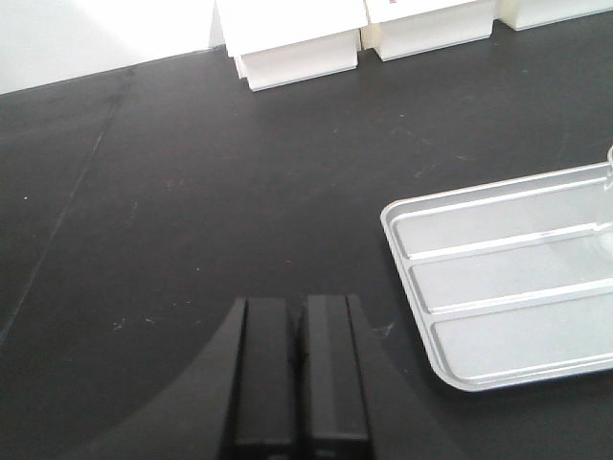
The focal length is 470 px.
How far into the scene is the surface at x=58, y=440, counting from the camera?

Roughly 0.252 meters.

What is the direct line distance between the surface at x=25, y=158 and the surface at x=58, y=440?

Roughly 0.380 meters.

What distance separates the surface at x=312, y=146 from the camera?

Roughly 0.440 meters.

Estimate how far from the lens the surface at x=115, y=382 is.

Roughly 0.273 meters.

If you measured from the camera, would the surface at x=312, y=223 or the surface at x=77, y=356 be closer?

The surface at x=77, y=356.

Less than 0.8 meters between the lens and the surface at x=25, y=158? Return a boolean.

True

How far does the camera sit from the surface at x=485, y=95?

Roughly 0.454 meters.

